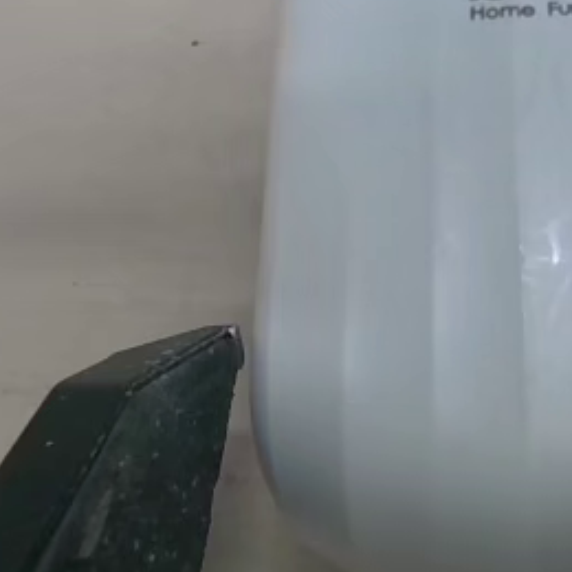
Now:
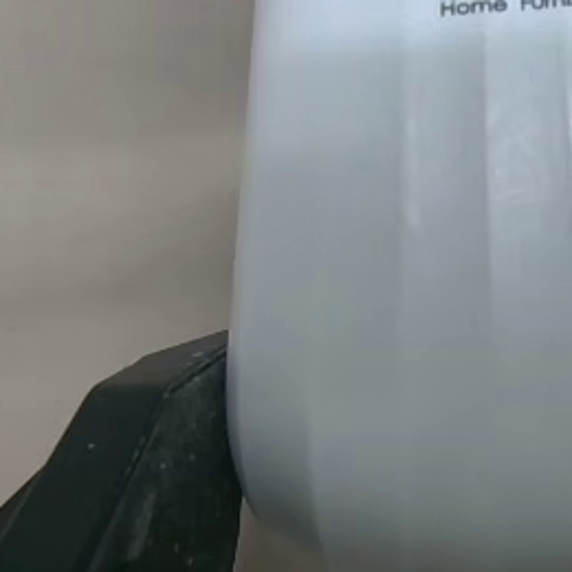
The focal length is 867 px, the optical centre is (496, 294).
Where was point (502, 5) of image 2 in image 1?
moved
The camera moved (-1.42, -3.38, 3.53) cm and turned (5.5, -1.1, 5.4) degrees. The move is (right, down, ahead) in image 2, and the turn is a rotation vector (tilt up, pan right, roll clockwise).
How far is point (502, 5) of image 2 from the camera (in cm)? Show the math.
In image 1: it moved, so can't triangulate
Depth ~ 8.5 cm
